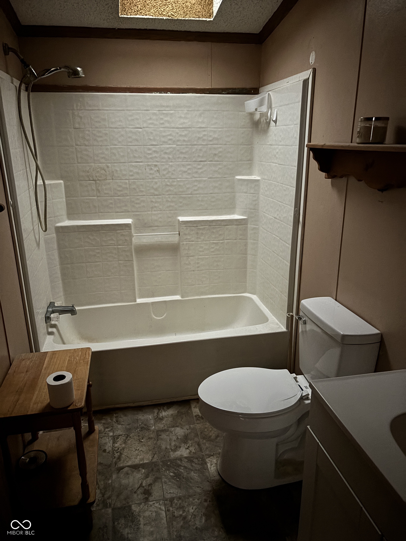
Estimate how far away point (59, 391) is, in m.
1.509
